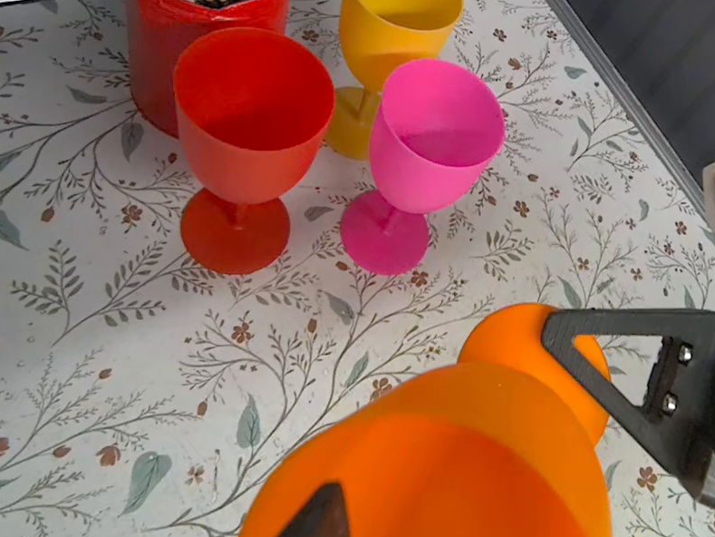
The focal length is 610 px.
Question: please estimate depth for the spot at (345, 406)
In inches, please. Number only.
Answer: 19.1

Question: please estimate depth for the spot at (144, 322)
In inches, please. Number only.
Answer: 19.0

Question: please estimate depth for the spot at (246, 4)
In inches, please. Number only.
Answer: 16.2

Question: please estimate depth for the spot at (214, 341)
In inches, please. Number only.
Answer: 19.1

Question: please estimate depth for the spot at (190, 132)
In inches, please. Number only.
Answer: 14.4

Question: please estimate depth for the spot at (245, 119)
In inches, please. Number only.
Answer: 17.1

